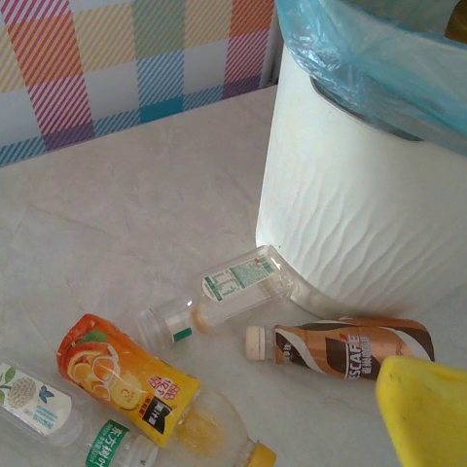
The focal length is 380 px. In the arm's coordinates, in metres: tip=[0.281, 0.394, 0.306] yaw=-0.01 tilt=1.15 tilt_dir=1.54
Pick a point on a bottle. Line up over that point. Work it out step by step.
Bottle: pixel (345, 347)
Going straight down, the gripper lands: below the image
Gap right in the image: about 0.156 m
Gap up in the image: about 0.110 m
Image right, in the arm's axes = (cos(yaw), sin(yaw)) = (cos(-0.01), sin(-0.01)) = (1.000, -0.010)
Image up, in the arm's axes = (-sin(yaw), cos(yaw)) = (0.010, 1.000)
Move = gap right * image right + gap up * image up = 0.156 * (1.000, -0.010) + 0.110 * (0.010, 1.000) = (0.157, 0.108) m
Target = tip + move = (0.281, 0.394) + (0.157, 0.108) = (0.438, 0.502) m
Distance to move = sqrt(0.157^2 + 0.108^2) = 0.191 m
Lined up before moving (within 0.02 m)? 0.191 >= 0.02, so no
